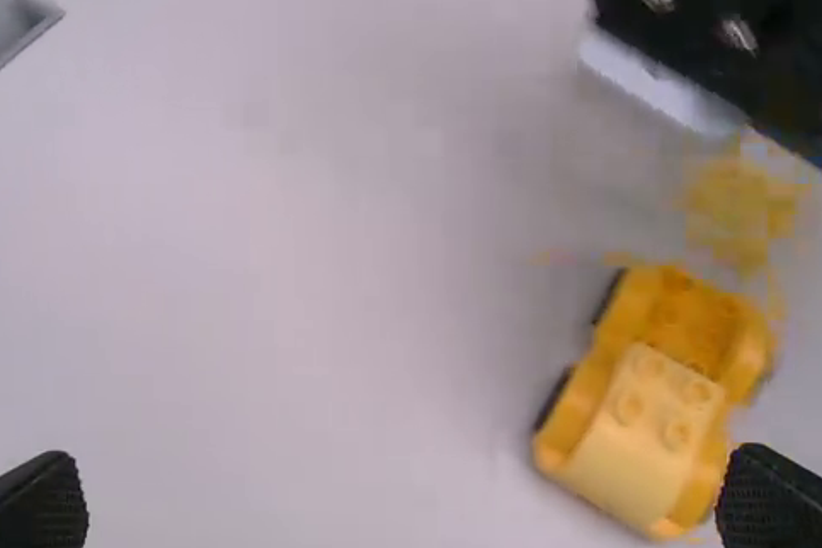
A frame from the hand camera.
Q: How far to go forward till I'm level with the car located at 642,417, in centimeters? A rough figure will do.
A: 9 centimeters
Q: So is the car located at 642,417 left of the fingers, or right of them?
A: right
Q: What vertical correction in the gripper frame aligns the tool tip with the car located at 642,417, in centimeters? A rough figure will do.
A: 7 centimeters down
